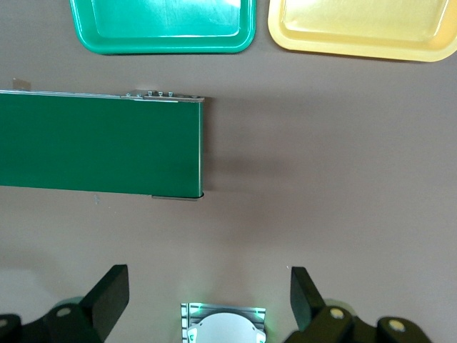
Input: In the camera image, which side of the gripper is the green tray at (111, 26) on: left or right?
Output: left
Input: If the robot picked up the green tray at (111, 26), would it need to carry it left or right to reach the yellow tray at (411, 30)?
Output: right
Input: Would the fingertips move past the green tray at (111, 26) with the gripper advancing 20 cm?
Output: No.
